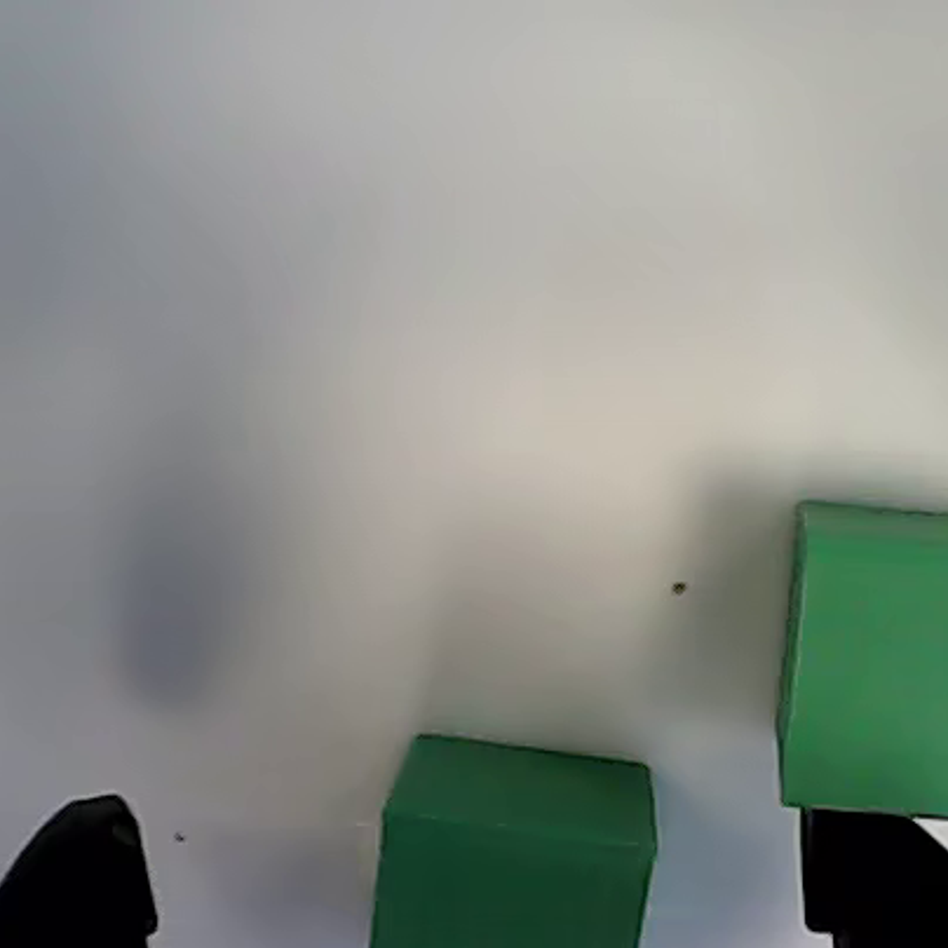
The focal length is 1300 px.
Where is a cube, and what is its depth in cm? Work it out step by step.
Position in the image: (515, 862)
Edge pixels: (377, 891), (640, 927)
Span in pixels = sqrt((640 - 377)^2 + (927 - 891)^2) = 265 px
Real span: about 2.0 cm
Depth = focal length * real span / span in pixels = 1300 * 2.0 / 265 = 9.8 cm
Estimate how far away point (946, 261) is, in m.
0.11
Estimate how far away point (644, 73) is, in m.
0.10
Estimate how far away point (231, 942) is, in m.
0.11
